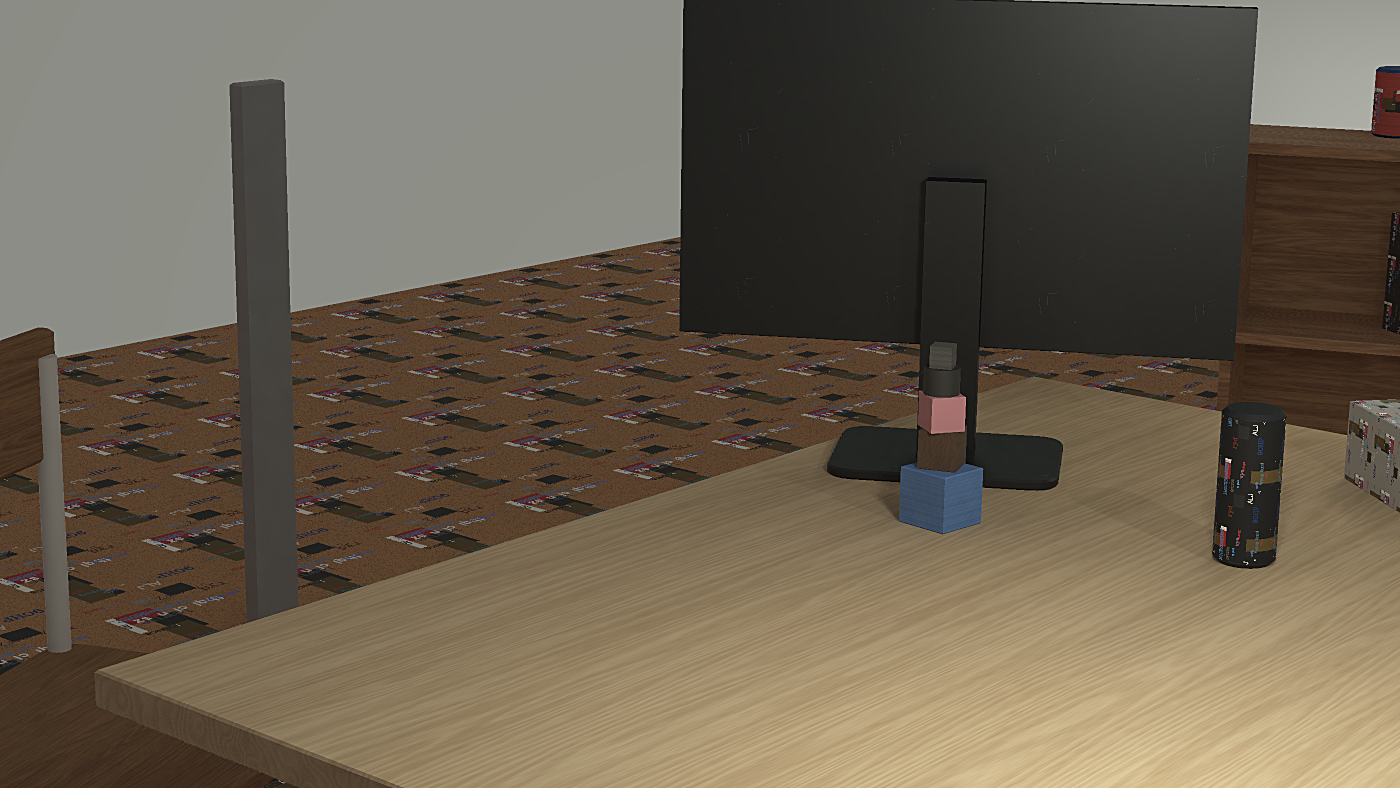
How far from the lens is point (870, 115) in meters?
2.279

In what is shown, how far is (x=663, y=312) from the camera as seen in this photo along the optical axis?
705.7cm

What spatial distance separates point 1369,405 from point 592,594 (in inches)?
31.80

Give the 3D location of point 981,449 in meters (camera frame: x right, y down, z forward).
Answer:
(0.276, 0.054, 2.357)

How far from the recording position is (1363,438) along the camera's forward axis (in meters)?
2.267

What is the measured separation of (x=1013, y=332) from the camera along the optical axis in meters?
2.302

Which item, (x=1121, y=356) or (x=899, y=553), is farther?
(x=1121, y=356)

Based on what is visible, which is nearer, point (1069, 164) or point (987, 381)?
point (1069, 164)

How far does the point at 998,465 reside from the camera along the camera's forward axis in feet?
7.549

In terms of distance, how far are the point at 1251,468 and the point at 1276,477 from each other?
0.026 metres

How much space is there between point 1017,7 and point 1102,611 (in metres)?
0.617

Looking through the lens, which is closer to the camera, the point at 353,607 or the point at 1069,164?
the point at 353,607

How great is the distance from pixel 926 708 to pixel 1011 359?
4.874 meters

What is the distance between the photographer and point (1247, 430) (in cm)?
200.1

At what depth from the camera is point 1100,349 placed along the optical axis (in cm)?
229.1

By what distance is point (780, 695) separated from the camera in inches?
68.03

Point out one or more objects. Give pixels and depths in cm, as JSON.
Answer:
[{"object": "block", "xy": [941, 450], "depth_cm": 211.8}, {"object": "can", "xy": [1249, 484], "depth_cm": 201.0}]

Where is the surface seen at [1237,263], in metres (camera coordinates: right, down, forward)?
(0.502, -0.122, 2.249)
